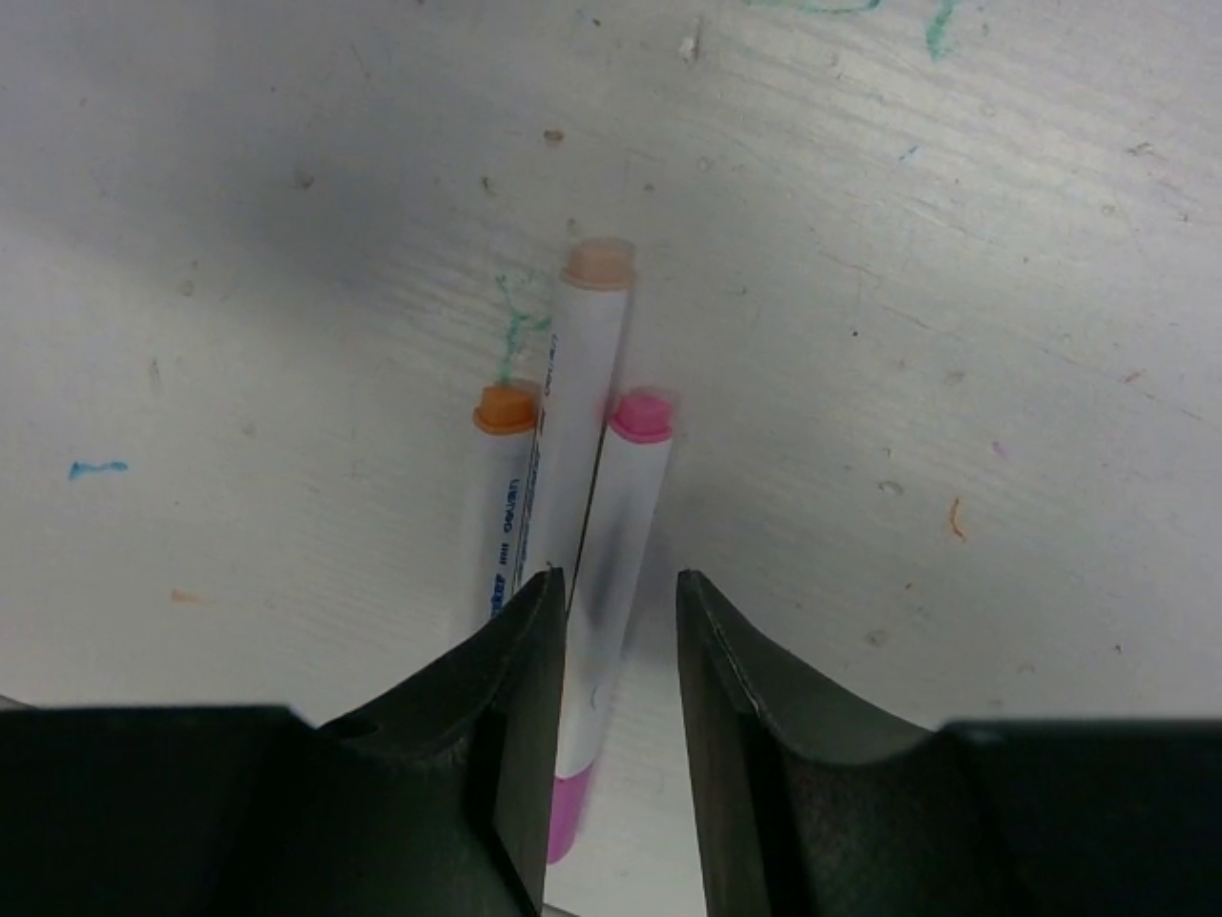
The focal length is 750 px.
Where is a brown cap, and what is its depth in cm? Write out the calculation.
Position in the image: (600, 262)
Edge pixels: (568, 264), (631, 264)
Size in the image = 631 - 568 = 63 px
Real size ~ 1.2 cm
Distance from the camera = focal length * real size / size in the image = 750 * 1.2 / 63 = 14.3 cm
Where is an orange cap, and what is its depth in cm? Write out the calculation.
Position in the image: (506, 409)
Edge pixels: (476, 410), (533, 410)
Size in the image = 533 - 476 = 57 px
Real size ~ 1.2 cm
Distance from the camera = focal length * real size / size in the image = 750 * 1.2 / 57 = 15.8 cm
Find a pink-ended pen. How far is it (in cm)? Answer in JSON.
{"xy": [634, 453], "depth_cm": 15.5}
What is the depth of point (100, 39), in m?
0.141
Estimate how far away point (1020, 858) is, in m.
0.031
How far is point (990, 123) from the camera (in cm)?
12.7
